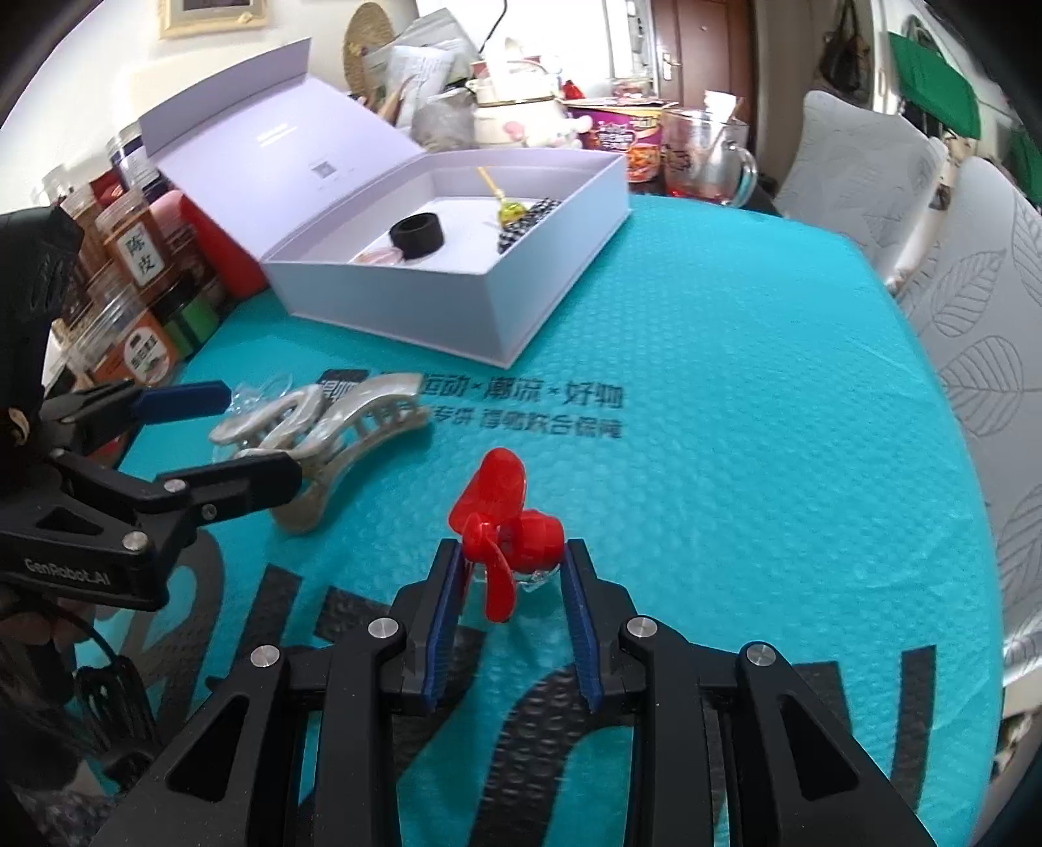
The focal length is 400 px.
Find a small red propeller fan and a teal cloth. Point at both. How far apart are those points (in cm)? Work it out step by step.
Small red propeller fan: at (508, 536), depth ≈ 11.0 cm
Teal cloth: at (754, 457), depth ≈ 15.6 cm
Difference across the image ≈ 11.1 cm
Depth difference = 15.6 - 11.0 = 4.6 cm
Straight-line distance = √(difference across the image² + depth difference²) = √(11.1² + 4.6²) = 12.0 cm
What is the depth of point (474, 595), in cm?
14.1
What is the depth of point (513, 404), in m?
0.20
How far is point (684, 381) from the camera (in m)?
0.19
